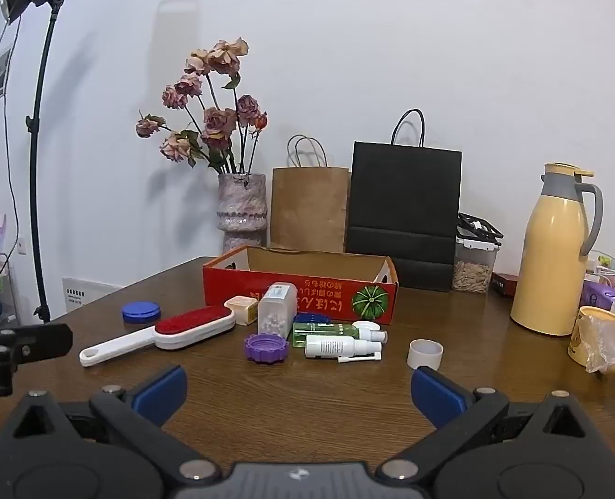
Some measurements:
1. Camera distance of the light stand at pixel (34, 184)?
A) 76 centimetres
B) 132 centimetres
A
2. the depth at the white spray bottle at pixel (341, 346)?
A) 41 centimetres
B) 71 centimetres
A
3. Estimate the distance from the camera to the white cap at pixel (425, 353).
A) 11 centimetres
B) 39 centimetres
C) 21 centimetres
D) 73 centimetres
B
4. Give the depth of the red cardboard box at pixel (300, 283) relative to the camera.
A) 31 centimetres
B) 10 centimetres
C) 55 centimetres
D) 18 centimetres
C
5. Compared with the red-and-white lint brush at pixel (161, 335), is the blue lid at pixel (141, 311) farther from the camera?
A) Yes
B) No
A
